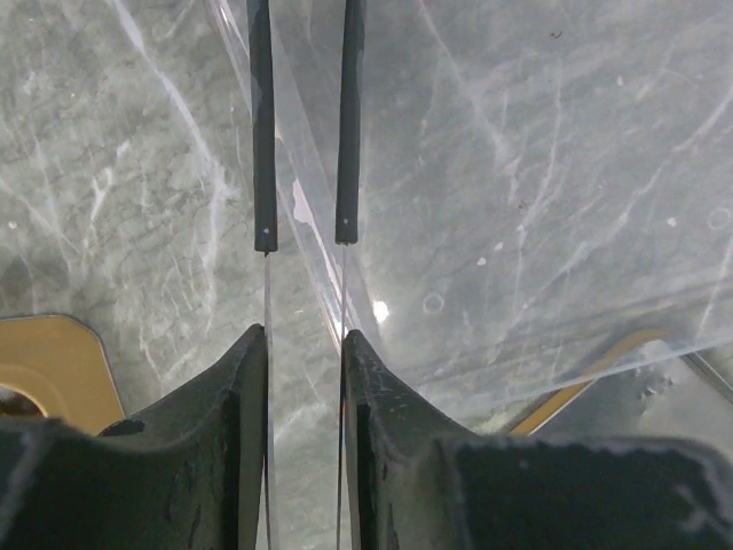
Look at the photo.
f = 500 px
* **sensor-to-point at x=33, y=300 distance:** 23 centimeters
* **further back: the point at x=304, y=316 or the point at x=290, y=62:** The point at x=304, y=316
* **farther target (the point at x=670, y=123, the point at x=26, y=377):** The point at x=670, y=123
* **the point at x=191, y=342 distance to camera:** 25 centimeters
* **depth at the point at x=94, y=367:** 24 centimeters
